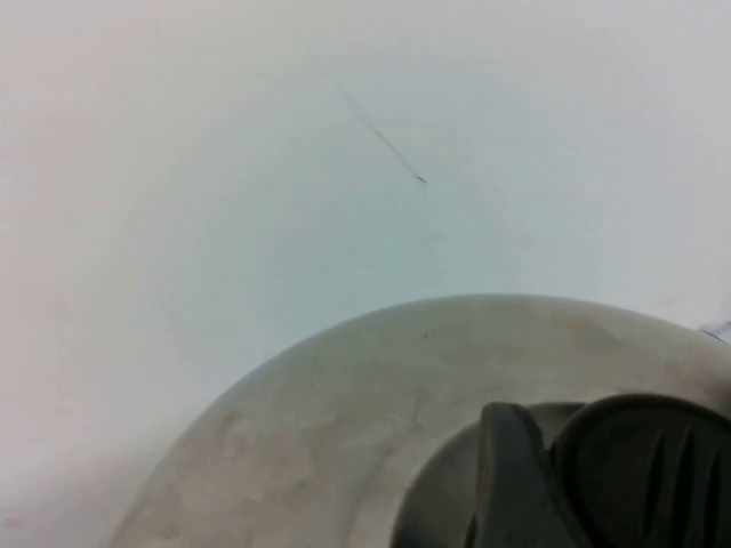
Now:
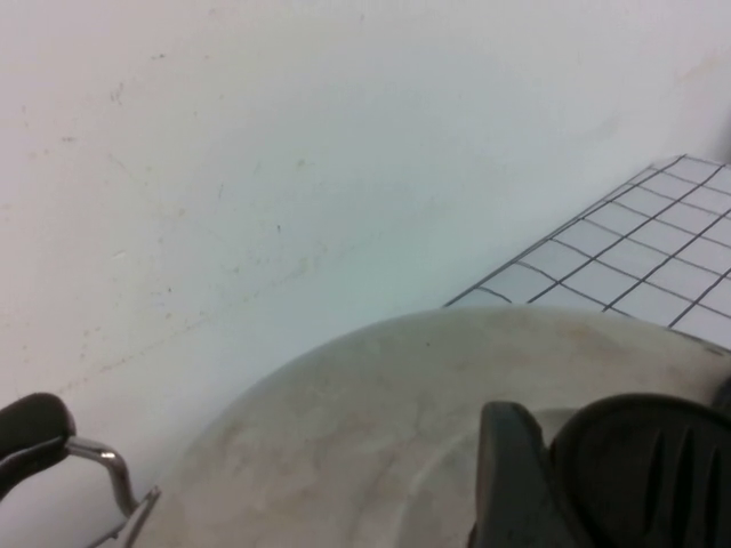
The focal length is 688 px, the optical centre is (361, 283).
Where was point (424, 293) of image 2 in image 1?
hidden
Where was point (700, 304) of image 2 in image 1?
out of view
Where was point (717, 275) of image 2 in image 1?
out of view
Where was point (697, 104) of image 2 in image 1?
out of view
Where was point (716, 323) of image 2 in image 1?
out of view
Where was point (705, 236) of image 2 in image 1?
out of view
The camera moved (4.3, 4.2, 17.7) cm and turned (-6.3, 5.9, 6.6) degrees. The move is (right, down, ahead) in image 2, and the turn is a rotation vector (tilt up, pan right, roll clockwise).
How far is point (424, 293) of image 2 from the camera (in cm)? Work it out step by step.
Same point in image 1: hidden, so can't triangulate
Depth ≈ 54.1 cm
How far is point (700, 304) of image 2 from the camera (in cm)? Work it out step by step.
Same point in image 1: out of view, so can't triangulate
Depth ≈ 63.8 cm
